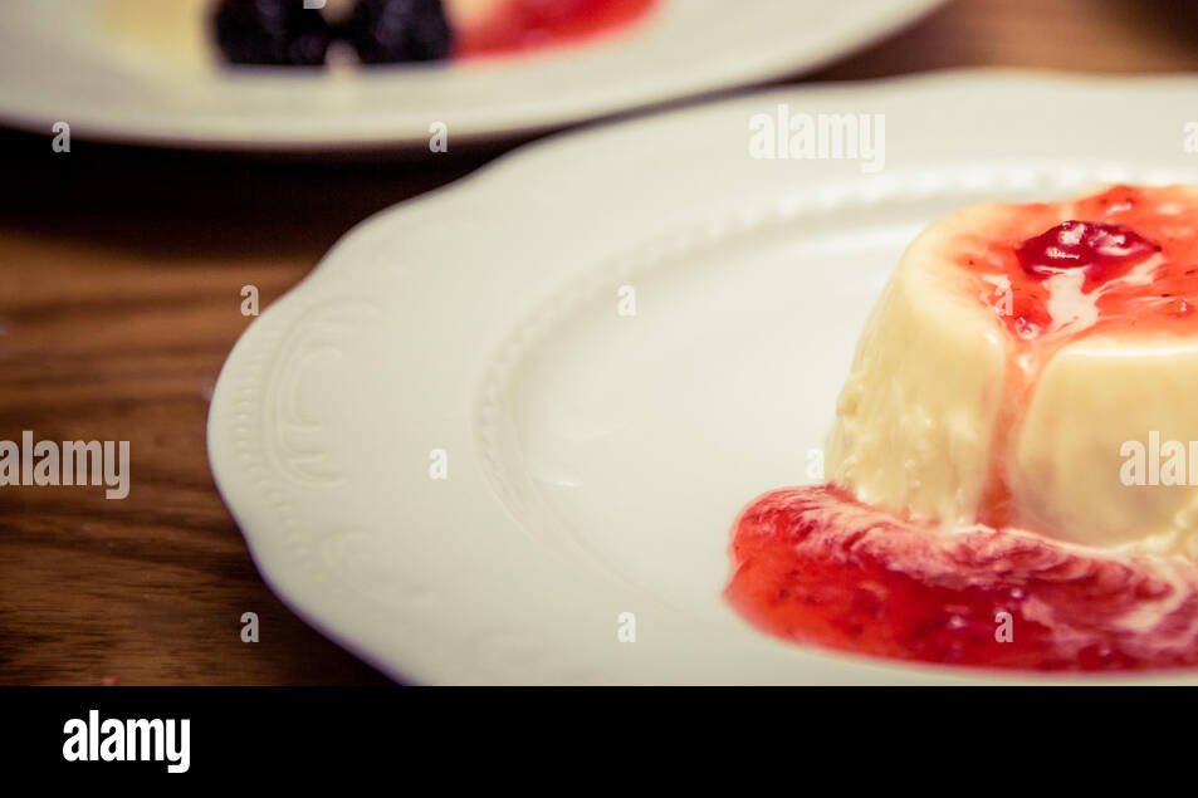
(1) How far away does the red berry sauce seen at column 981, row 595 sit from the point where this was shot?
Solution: around 345 millimeters
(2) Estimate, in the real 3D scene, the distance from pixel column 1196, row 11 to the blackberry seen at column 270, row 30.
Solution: around 168 millimeters
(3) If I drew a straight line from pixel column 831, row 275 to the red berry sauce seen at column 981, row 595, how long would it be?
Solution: around 80 millimeters
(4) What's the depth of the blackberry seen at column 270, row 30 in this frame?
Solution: around 486 millimeters
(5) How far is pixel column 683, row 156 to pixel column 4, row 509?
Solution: around 111 millimeters
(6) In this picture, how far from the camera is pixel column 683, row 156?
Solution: around 425 millimeters
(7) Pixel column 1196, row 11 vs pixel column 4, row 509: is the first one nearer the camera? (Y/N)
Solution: N
